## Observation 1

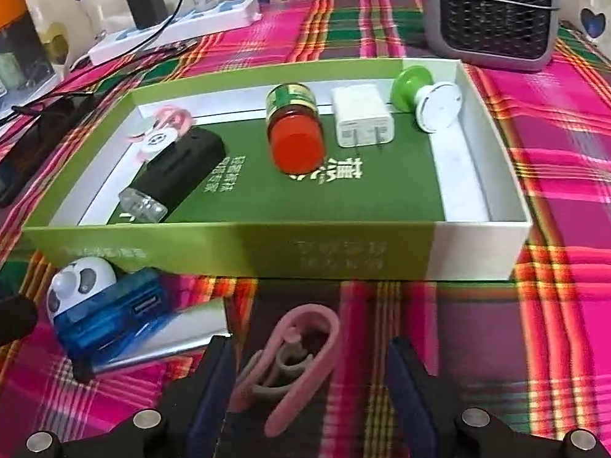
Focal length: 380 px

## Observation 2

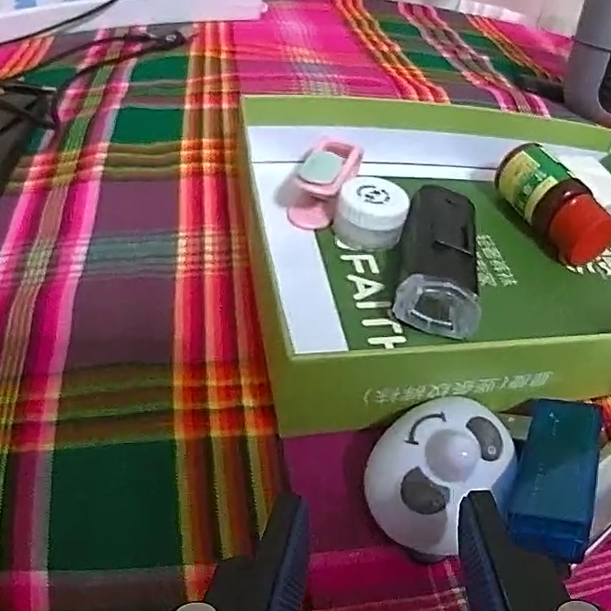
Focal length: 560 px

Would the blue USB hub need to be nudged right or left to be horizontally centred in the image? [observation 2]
left
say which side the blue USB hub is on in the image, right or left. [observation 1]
left
